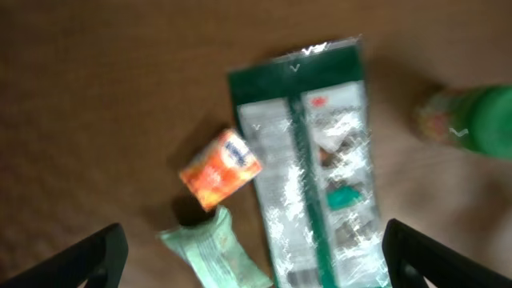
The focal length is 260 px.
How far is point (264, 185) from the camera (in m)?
0.29
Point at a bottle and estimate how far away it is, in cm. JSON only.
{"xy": [465, 116], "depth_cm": 23.0}
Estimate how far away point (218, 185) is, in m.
0.25
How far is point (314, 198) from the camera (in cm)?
29.0
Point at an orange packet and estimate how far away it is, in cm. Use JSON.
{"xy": [225, 167], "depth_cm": 25.1}
